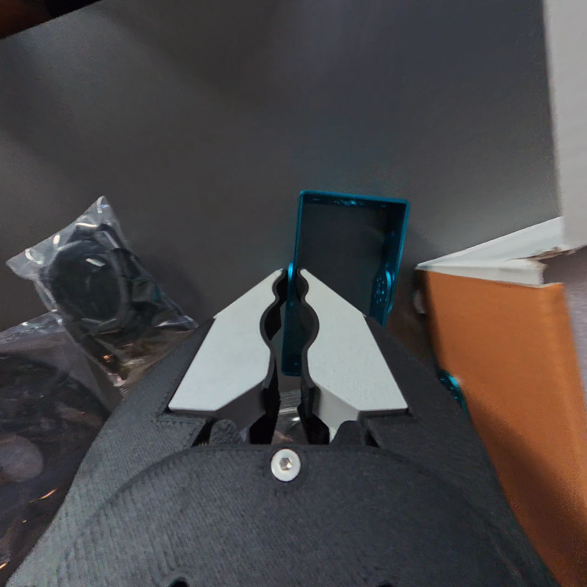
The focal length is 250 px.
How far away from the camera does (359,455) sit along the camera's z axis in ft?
0.169

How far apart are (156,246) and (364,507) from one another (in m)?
0.160

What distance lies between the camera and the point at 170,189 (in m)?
0.146

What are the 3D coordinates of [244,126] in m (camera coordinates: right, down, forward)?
(-0.028, -0.095, 0.140)

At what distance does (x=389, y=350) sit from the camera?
81 mm

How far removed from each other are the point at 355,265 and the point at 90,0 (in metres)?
0.205

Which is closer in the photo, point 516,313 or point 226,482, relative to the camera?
point 226,482

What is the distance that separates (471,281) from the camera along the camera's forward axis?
10.0 centimetres

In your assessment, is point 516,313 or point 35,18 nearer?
point 516,313

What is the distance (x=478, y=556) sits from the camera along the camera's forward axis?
39 mm

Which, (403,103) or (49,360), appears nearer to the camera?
(403,103)

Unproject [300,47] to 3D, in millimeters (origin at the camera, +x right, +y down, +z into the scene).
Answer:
(4, -132, 132)

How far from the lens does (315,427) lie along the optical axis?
0.160 meters

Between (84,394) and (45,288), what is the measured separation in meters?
0.076

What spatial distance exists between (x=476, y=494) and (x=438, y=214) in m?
0.140

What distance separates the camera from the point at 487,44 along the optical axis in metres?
0.131

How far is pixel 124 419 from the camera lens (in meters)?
0.062

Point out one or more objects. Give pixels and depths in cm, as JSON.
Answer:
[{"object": "orange-sided box", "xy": [508, 365], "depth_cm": 9.7}, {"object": "blue U-bracket", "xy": [349, 247], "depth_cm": 15.1}, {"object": "grey bench", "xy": [222, 127], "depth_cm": 14.0}]
